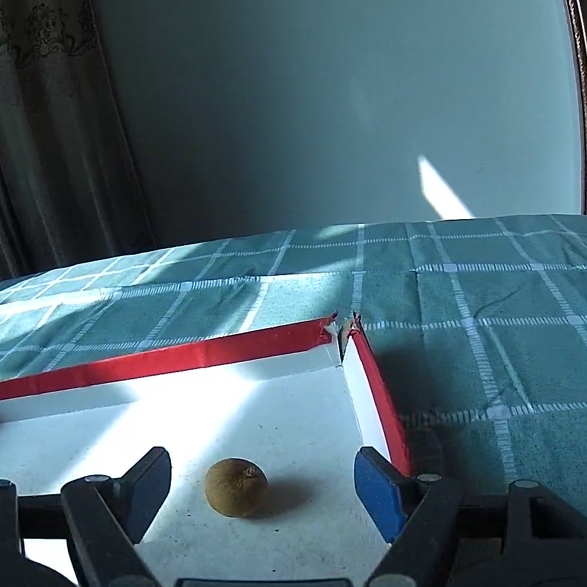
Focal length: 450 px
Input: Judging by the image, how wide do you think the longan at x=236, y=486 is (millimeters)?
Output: 30 mm.
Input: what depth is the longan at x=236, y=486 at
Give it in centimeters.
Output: 19.8 cm.
